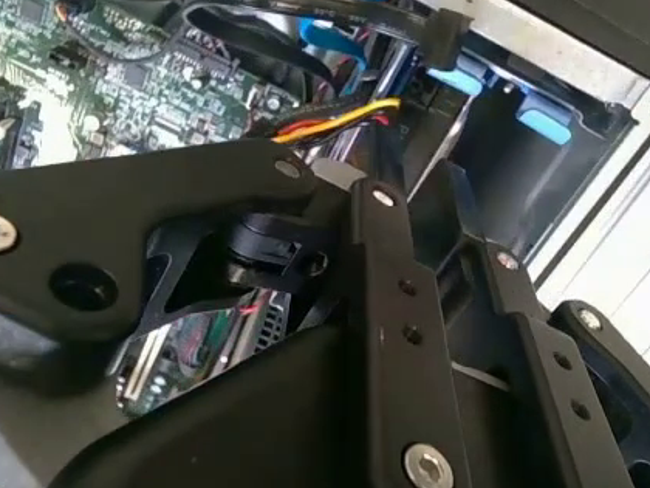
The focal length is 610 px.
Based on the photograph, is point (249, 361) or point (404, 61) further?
point (404, 61)

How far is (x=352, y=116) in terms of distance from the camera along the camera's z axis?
0.183m

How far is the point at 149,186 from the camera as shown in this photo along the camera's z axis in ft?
0.296

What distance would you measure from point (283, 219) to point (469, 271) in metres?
0.041

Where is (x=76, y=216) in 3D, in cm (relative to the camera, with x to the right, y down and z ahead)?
(-3.0, -0.4, 7.9)

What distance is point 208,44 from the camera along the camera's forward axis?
31.4cm

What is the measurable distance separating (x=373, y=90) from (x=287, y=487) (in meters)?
0.144

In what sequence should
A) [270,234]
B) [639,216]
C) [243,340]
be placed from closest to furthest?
1. [270,234]
2. [243,340]
3. [639,216]

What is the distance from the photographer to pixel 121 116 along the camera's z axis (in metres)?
0.348

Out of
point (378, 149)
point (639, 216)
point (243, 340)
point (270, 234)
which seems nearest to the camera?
point (270, 234)

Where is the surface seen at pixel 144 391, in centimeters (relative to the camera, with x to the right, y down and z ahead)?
(-12.3, 10.0, 44.5)

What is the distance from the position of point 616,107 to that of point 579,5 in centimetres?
3.4

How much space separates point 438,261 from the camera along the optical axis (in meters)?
0.128

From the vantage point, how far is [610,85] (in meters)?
0.157

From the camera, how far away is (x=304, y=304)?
0.369 ft

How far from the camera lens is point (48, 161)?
373 millimetres

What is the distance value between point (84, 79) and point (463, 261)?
0.929 feet

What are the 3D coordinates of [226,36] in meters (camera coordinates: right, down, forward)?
(-0.034, -0.073, 0.215)

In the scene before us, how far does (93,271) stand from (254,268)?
0.119 feet

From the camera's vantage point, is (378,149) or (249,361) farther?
(378,149)

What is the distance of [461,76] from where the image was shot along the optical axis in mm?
168

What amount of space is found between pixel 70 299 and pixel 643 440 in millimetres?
86

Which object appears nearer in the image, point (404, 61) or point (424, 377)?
point (424, 377)
